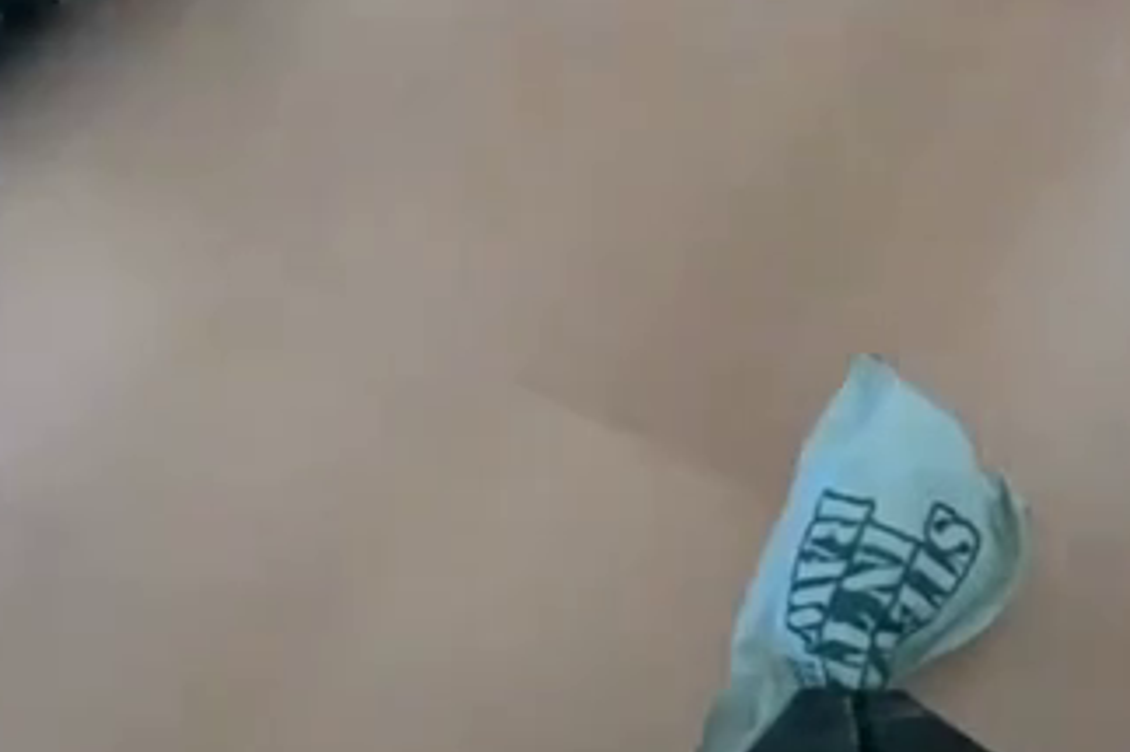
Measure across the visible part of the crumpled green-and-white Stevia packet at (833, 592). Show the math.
Real span ≈ 2.2 cm
Edges: (760, 564), (966, 643)
Span in pixels = √((966 − 760)² + (643 − 564)²) = 221 px
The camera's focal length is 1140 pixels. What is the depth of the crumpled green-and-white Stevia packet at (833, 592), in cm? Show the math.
Distance = focal length × real span ÷ span in pixels = 1140 × 2.2 ÷ 221 = 11.3 cm
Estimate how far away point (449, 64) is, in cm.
15.9
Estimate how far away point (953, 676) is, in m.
0.116
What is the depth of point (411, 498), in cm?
12.9
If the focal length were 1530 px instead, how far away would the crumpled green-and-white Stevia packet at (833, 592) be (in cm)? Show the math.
Distance = focal length × real span ÷ span in pixels = 1530 × 2.2 ÷ 221 = 15.2 cm
